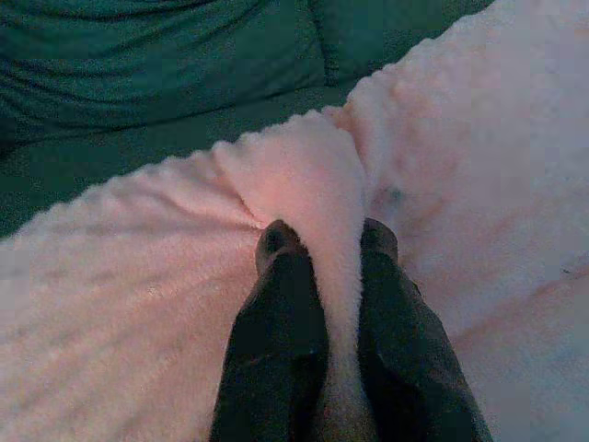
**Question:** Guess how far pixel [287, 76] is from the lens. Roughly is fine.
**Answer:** 55 centimetres.

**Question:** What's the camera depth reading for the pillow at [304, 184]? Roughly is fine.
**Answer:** 9 centimetres.

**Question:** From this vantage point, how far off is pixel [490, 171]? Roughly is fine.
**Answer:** 11 centimetres.

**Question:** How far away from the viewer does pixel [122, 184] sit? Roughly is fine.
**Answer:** 13 centimetres.

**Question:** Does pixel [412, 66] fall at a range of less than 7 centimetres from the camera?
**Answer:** No.

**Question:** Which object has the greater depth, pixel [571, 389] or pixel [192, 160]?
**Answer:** Pixel [192, 160].

